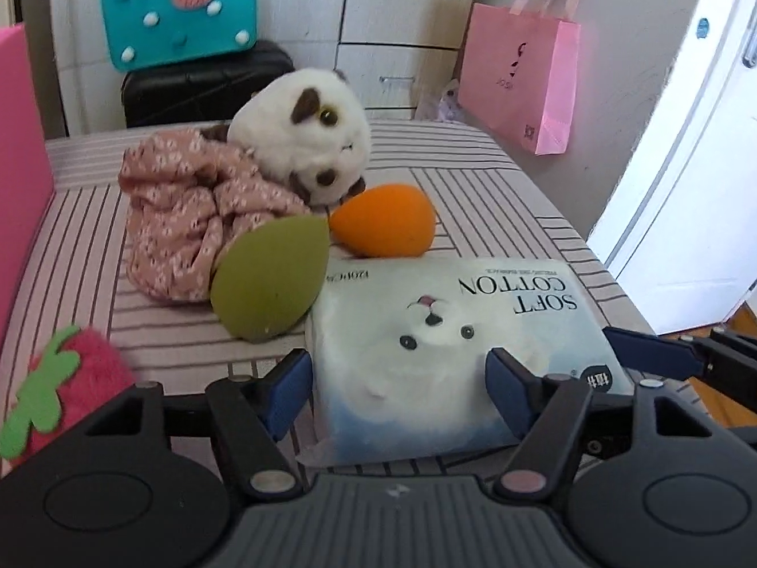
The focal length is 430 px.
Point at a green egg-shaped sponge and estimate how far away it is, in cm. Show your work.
Location: (270, 278)
Endpoints: (253, 342), (284, 217)
Size in pixels = √((284 − 253)² + (342 − 217)²) = 129 px
Real size ≈ 5.2 cm
Distance from the camera = focal length × real size ÷ size in pixels = 430 × 5.2 ÷ 129 = 17.3 cm
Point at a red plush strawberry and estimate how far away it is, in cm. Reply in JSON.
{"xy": [78, 375], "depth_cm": 10.5}
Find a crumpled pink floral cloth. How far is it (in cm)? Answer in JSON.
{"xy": [193, 215], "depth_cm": 17.6}
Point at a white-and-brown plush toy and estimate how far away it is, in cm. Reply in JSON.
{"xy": [307, 134], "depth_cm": 19.8}
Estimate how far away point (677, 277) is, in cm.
92.1
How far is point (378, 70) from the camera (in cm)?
105.4
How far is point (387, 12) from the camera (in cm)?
94.1
